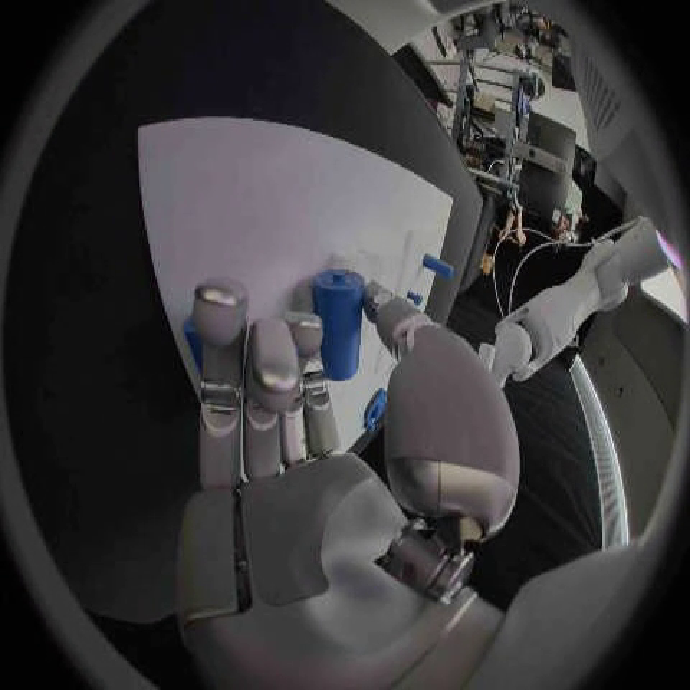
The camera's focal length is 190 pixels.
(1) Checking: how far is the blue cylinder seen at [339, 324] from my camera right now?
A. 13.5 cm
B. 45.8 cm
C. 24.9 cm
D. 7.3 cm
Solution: A
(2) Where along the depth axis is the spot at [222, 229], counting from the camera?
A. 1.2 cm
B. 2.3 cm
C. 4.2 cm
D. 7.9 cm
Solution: D
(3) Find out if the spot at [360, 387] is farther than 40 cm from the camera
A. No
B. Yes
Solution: A
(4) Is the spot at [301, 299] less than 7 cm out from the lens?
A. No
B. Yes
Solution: A
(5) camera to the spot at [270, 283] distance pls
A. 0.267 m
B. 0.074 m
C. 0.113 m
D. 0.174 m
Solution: C
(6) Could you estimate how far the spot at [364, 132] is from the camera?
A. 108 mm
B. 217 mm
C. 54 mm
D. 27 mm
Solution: A
